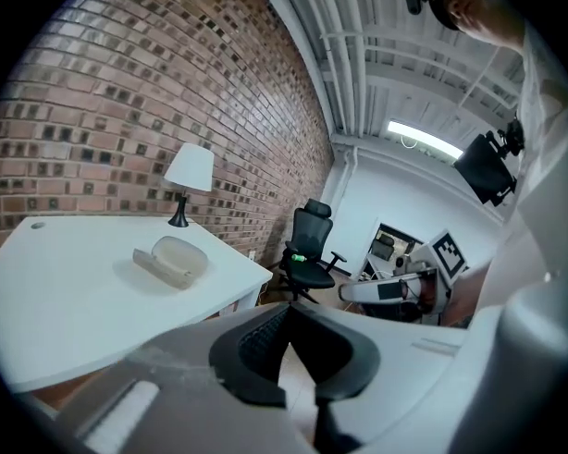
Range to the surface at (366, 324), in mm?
Approximately 62 millimetres.
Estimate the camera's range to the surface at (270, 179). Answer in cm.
The surface at (270, 179) sits about 124.9 centimetres away.
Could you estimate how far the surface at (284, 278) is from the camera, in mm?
Its depth is about 1739 millimetres.
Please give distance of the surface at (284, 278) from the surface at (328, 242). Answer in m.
Approximately 1.465 metres.
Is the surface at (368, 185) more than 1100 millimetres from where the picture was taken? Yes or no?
Yes
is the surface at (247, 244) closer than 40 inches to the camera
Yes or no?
No
